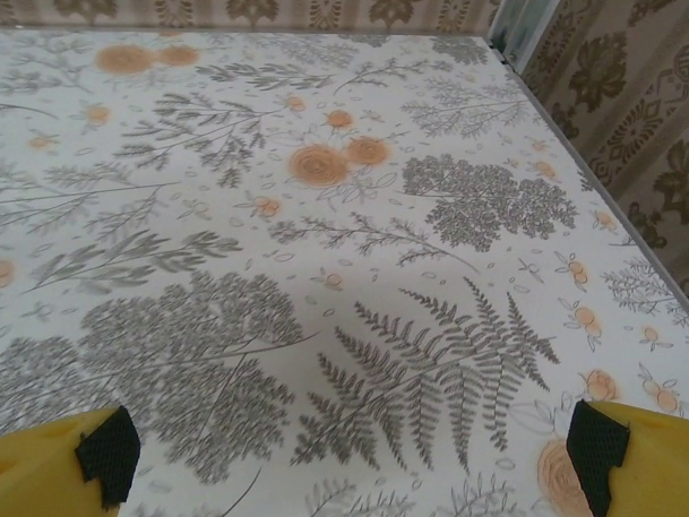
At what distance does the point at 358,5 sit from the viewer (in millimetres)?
436

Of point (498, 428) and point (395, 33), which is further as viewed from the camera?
point (395, 33)

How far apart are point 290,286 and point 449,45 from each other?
32.2cm

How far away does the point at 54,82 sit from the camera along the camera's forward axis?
1.040 ft

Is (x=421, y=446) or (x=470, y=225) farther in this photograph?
(x=470, y=225)

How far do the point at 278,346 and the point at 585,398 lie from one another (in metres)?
0.169

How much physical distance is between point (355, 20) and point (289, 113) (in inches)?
7.15

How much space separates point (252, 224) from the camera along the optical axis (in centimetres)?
27.1

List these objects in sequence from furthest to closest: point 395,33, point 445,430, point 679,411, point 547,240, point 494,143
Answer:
point 395,33 → point 494,143 → point 547,240 → point 679,411 → point 445,430

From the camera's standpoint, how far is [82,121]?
0.982 ft

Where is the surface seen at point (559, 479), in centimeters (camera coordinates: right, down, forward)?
(10.5, 10.7, 21.2)

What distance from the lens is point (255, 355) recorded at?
0.736 ft

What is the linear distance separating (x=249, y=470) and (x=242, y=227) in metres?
0.136

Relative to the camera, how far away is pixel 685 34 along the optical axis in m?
0.327

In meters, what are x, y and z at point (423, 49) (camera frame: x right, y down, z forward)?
(0.076, -0.202, 0.422)

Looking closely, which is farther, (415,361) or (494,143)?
(494,143)

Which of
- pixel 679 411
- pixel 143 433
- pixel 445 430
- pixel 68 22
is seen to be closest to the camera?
pixel 143 433

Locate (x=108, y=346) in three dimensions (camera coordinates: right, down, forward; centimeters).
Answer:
(-11.5, 4.3, 21.5)

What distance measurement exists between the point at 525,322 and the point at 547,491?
9.1 centimetres

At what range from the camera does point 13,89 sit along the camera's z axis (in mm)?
306

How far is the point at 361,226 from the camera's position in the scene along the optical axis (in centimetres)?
28.4

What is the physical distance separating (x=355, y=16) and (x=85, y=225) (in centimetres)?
33.7

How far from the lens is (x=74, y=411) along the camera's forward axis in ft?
0.646
